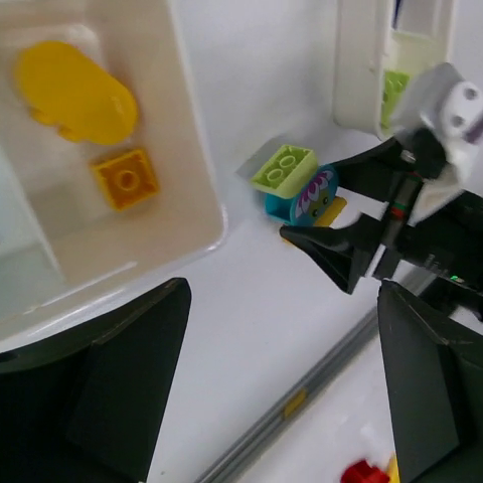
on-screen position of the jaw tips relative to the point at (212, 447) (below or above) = above
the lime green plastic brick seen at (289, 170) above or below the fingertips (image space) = above
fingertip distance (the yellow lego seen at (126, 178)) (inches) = 6.3
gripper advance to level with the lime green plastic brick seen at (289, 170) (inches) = 6.4
